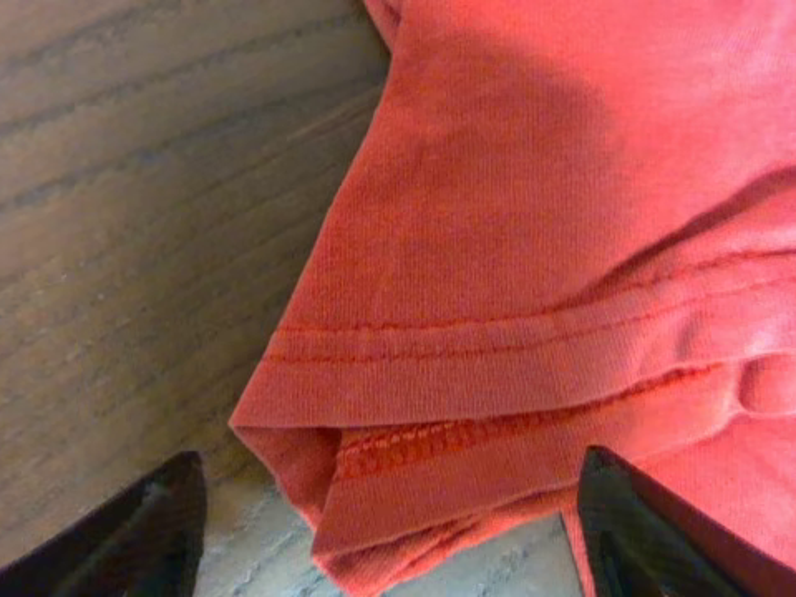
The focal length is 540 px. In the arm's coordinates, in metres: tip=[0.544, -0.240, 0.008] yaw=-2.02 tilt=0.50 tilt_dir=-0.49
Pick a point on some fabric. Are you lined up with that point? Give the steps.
Fabric: at (616, 267)
Spot straight below the gripper: (386, 484)
Error right in the image ≈ 0.044 m
Error up in the image ≈ 0.041 m
Image right, in the arm's axes = (cos(yaw), sin(yaw)) = (cos(-2.02), sin(-2.02)) = (-0.434, -0.901)
Image up, in the arm's axes = (-sin(yaw), cos(yaw)) = (0.901, -0.434)
Move = error right × image right + error up × image up = 0.044 × (-0.434, -0.901) + 0.041 × (0.901, -0.434) = (0.018, -0.057) m
Goal = tip + move = (0.544, -0.240) + (0.018, -0.057) = (0.562, -0.297) m
Length of the move = √(0.018² + (-0.057)²) = 0.060 m
Lined up (within 0.02 m)? 0.060 ≥ 0.02, so no
